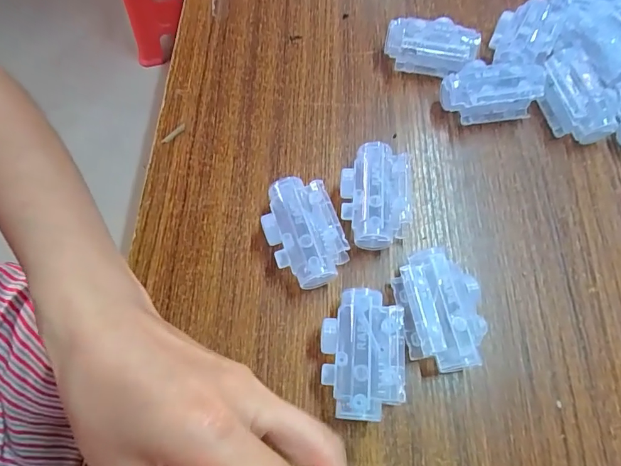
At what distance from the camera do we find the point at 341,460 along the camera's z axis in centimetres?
16.9

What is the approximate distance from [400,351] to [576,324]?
12.0 cm

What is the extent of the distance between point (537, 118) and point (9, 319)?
44.0cm

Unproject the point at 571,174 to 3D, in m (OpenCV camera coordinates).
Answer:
(0.185, -0.041, 0.299)

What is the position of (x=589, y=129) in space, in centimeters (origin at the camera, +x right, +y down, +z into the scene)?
(19.5, -7.2, 29.5)

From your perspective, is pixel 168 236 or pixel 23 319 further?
pixel 23 319

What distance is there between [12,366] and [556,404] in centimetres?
38.6

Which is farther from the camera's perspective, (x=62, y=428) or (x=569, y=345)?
(x=62, y=428)

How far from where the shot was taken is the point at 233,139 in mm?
307

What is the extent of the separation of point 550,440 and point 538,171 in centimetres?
17.4

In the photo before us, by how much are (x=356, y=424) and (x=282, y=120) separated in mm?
213

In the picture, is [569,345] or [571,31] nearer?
[569,345]

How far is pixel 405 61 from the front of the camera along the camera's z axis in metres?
0.325

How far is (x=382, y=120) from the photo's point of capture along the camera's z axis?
0.315 metres

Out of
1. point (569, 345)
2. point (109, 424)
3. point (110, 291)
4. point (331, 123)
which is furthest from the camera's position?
point (331, 123)

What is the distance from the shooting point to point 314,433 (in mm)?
170

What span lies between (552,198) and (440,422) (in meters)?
0.170

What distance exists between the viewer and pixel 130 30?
1.115 m

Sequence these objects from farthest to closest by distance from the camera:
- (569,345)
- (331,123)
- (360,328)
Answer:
(331,123)
(569,345)
(360,328)

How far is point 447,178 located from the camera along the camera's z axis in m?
0.296

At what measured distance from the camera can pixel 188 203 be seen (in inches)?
11.26

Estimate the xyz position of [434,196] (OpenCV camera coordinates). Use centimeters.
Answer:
(8.6, -2.5, 29.1)

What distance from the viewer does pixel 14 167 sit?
8.72 inches
